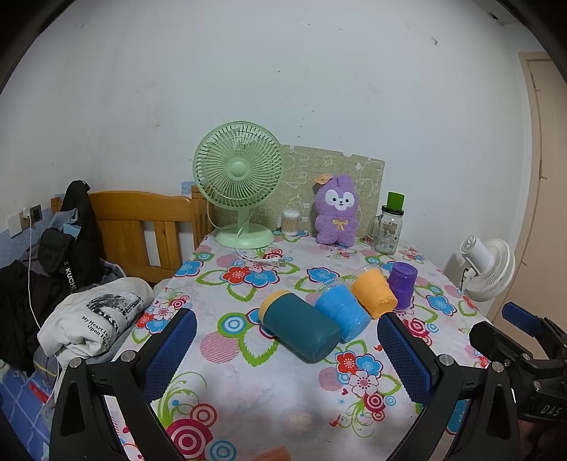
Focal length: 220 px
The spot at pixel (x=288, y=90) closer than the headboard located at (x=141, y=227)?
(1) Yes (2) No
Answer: (1)
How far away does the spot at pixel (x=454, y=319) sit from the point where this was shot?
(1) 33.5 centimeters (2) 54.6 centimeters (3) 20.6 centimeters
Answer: (1)
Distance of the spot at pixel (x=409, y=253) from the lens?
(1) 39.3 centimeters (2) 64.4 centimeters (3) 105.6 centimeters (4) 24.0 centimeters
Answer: (2)
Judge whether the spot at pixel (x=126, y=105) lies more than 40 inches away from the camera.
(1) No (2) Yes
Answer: (1)
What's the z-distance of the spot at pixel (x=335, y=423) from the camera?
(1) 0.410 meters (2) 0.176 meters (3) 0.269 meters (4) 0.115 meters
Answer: (2)
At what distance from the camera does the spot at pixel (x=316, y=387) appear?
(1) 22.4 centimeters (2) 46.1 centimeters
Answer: (1)
